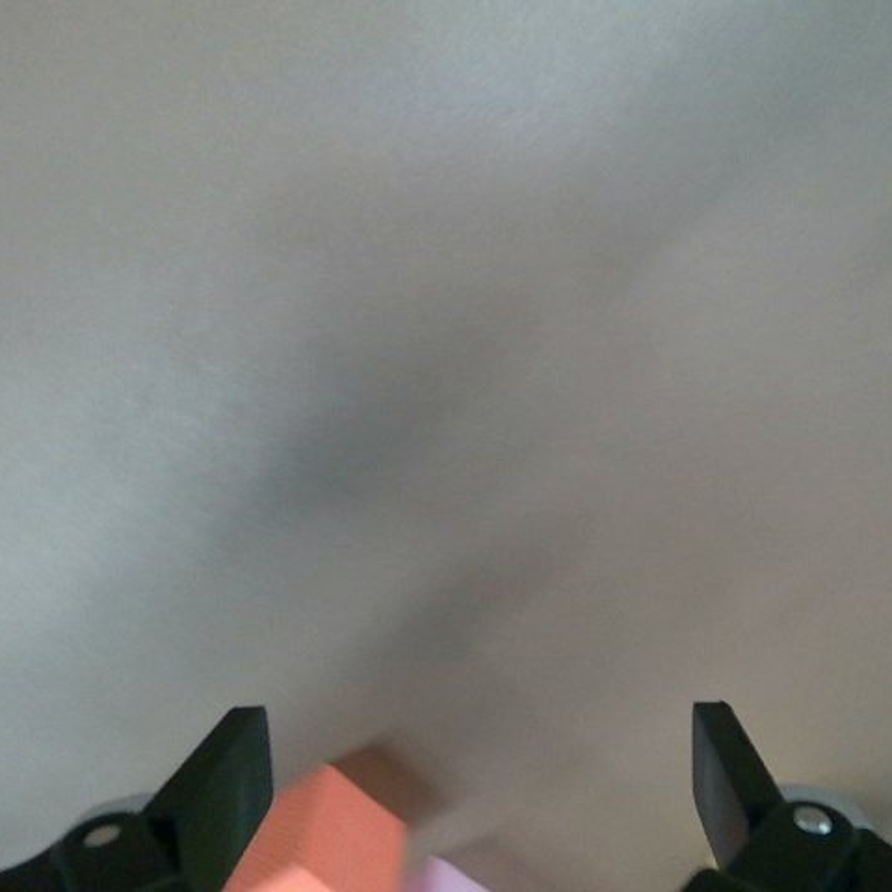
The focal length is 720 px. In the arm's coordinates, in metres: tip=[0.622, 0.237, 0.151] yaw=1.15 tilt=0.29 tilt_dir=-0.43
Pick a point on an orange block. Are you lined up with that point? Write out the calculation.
Orange block: pixel (326, 837)
Spot straight below the gripper: (500, 444)
Offset right in the picture: about -0.090 m
Offset up in the picture: about -0.189 m
Picture right, in the arm's axes = (cos(yaw), sin(yaw)) = (cos(1.15), sin(1.15)) = (0.408, 0.913)
Picture up, in the arm's axes = (-sin(yaw), cos(yaw)) = (-0.913, 0.408)
Move = offset right * picture right + offset up * picture up = -0.090 * (0.408, 0.913) + (-0.189) * (-0.913, 0.408) = (0.136, -0.159) m
New position = tip + move = (0.622, 0.237) + (0.136, -0.159) = (0.758, 0.078) m
Length of the move = sqrt(0.136^2 + (-0.159)^2) = 0.209 m
Lined up (within 0.02 m)? 0.209 >= 0.02, so no
